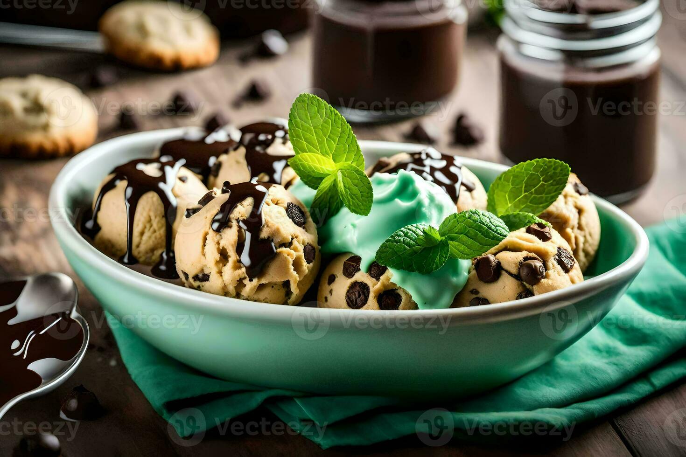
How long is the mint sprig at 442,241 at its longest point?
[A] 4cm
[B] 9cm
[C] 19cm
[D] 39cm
[A] 4cm
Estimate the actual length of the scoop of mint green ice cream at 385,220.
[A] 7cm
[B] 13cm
[A] 7cm
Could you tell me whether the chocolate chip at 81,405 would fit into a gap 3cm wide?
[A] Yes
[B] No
[A] Yes
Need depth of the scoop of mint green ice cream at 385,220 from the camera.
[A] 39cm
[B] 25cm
[A] 39cm
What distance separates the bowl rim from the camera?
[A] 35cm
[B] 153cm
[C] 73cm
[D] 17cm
[A] 35cm
